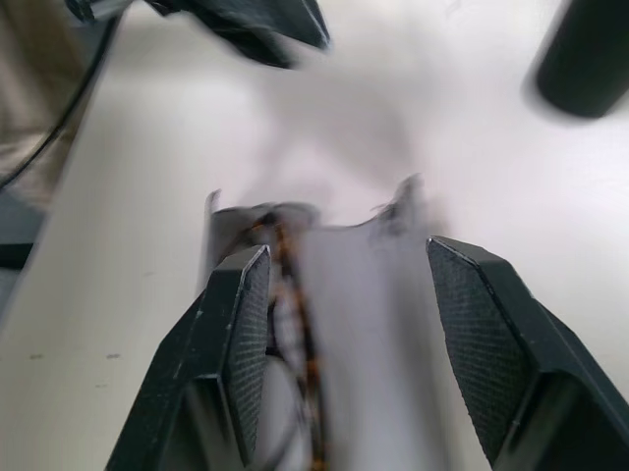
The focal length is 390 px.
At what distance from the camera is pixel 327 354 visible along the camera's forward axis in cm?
18.1

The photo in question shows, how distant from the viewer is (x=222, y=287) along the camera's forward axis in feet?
0.239

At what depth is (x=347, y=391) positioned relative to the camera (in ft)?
0.566

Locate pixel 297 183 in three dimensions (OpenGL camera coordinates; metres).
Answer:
(-0.007, 0.031, -0.231)

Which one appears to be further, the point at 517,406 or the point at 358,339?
the point at 358,339

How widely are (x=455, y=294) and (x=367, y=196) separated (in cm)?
14.5

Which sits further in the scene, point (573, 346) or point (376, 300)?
point (376, 300)

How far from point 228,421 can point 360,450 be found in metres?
0.117

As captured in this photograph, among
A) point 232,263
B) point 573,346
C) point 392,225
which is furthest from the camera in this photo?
point 392,225

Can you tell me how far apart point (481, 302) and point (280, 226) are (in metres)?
0.152

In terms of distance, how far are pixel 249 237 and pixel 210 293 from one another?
139 mm

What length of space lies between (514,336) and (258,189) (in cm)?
18.3

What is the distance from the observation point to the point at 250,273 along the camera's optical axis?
7.9 centimetres

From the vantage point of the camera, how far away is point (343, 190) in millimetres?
228

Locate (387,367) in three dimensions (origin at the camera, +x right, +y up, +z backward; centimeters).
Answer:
(3.6, -6.1, -17.7)

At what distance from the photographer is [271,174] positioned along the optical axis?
0.235 metres

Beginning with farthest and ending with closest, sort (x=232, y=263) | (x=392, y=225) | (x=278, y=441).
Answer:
(x=392, y=225) > (x=278, y=441) > (x=232, y=263)

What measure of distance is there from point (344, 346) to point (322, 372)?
0.051ft

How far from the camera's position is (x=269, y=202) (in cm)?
22.4

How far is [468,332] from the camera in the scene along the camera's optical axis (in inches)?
3.07

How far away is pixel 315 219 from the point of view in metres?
0.218

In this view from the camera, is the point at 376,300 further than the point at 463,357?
Yes

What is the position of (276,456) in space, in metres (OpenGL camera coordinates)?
(-0.013, -0.092, -0.159)
